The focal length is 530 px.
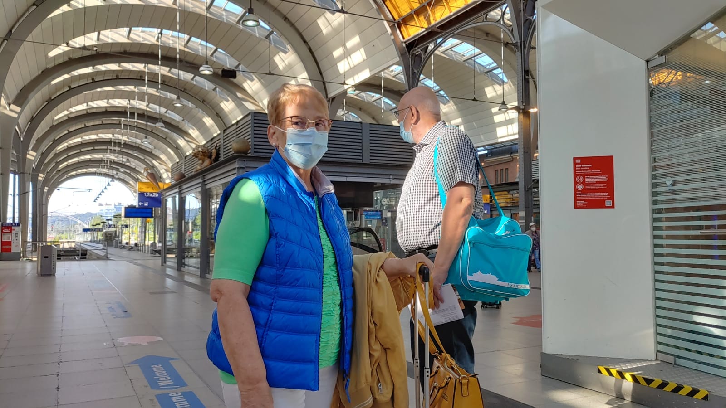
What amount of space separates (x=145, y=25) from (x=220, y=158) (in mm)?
10868

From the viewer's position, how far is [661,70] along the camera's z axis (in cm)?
411

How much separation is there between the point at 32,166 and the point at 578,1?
4507cm

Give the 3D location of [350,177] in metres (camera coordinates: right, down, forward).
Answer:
(-0.30, -0.67, 13.37)

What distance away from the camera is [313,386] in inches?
59.3

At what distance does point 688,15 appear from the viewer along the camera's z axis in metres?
3.66

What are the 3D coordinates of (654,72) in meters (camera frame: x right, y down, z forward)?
(2.26, -1.02, 4.14)

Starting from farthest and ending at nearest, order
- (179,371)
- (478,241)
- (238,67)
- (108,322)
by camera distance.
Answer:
(238,67) > (108,322) > (179,371) > (478,241)

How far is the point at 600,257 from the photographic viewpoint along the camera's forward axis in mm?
4184

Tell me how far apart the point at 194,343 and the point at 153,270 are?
14.0 metres

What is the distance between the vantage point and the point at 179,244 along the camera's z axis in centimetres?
1911

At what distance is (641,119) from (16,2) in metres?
18.7

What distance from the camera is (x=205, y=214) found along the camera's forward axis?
50.7 ft

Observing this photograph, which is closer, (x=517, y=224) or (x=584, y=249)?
(x=517, y=224)

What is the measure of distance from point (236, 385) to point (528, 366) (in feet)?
13.2

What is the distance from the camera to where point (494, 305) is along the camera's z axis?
30.3 ft

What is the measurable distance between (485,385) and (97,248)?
48.2 metres

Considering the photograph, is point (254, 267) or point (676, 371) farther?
point (676, 371)

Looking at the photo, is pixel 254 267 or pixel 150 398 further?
pixel 150 398

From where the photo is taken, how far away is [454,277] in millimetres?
2086

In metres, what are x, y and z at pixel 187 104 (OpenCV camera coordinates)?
(-11.03, -6.27, 33.44)

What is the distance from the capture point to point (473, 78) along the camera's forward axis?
25656 millimetres

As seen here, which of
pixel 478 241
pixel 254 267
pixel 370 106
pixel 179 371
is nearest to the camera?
pixel 254 267
